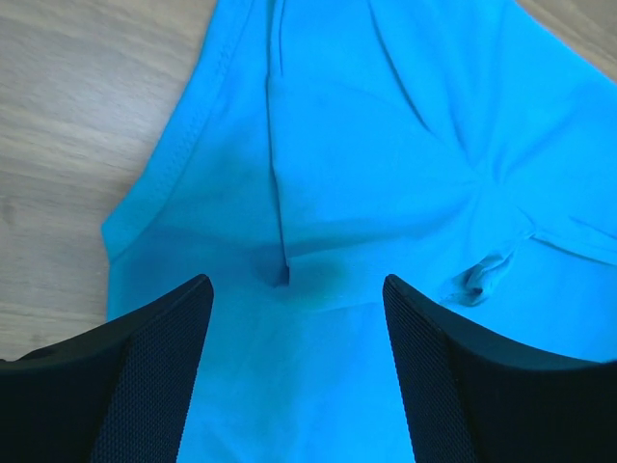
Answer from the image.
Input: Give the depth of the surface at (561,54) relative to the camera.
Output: ~0.217m
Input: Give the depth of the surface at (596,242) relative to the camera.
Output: ~0.260m
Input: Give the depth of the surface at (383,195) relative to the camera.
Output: ~0.198m
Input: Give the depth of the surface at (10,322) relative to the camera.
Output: ~0.155m
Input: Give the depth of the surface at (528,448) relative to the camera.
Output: ~0.056m
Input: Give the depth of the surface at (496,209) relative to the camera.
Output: ~0.221m
